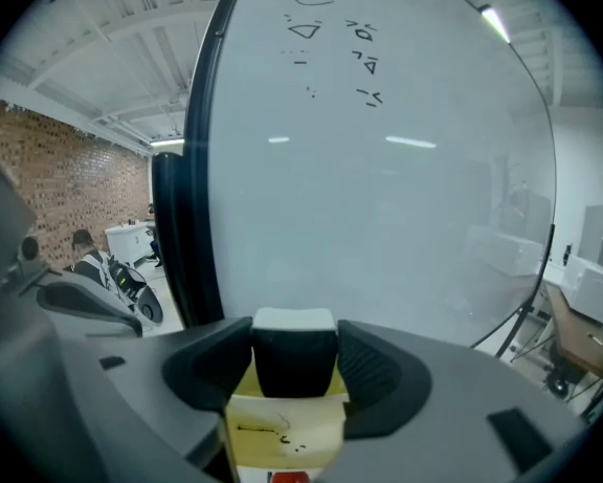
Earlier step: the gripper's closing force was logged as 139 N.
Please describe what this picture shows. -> A gripper holds an object with a pale top and dark sides in front of a large glossy board bearing dark marker marks, in a room with a white beamed ceiling and other people in the background.
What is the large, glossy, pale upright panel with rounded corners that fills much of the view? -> It is a whiteboard.
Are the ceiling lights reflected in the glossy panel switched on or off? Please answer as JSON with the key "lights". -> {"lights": "on"}
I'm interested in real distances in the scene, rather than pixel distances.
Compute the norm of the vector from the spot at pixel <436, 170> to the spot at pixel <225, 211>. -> about 178 millimeters
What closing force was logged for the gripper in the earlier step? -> 139 N
